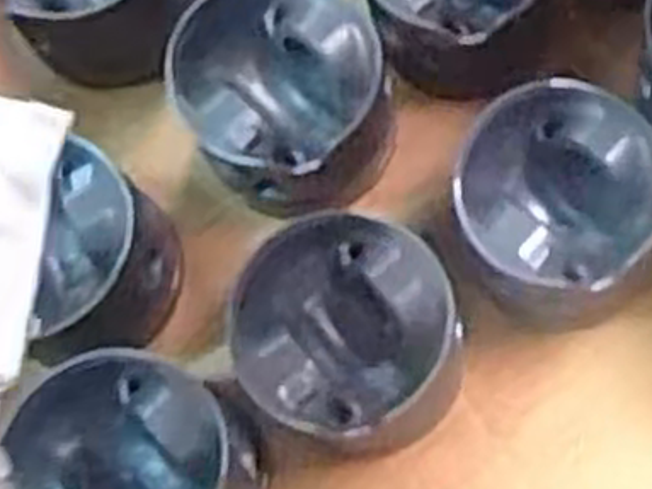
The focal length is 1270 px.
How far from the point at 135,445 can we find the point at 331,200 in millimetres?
138

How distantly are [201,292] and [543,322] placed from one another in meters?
0.156

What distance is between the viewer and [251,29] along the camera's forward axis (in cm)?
57.1

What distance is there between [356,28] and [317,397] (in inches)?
6.21

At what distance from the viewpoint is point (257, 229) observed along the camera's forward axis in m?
0.599

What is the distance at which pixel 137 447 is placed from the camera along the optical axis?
547 millimetres

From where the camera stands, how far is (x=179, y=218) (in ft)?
1.990

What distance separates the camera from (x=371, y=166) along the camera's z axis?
0.596m

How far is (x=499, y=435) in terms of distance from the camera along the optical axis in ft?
1.816

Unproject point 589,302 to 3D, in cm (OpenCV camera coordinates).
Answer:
(12.0, 2.7, 57.2)

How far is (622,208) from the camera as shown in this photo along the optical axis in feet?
1.753

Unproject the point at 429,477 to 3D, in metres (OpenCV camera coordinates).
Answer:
(0.045, 0.100, 0.549)

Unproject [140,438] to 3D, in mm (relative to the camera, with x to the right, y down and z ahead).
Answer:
(-74, 79, 548)

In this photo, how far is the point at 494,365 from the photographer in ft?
1.851

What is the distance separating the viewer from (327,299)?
0.559 meters
